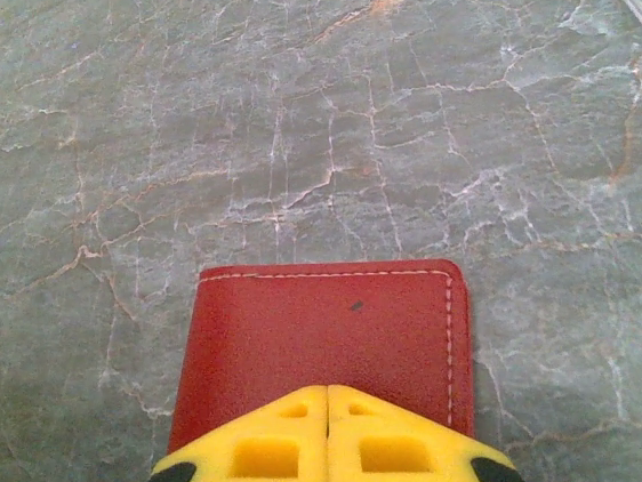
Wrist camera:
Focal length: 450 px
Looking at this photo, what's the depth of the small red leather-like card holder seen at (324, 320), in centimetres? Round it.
The depth is 11 centimetres.

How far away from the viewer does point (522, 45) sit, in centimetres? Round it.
The depth is 12 centimetres.

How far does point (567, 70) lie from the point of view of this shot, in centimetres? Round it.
Roughly 11 centimetres.

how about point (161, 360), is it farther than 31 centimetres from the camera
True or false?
false

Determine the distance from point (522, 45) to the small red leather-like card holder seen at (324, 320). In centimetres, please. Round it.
Looks like 9 centimetres.

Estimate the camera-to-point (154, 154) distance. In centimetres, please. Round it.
It's about 17 centimetres away.

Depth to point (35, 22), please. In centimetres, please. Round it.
Estimated at 25 centimetres.

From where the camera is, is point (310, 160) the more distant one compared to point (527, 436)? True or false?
true

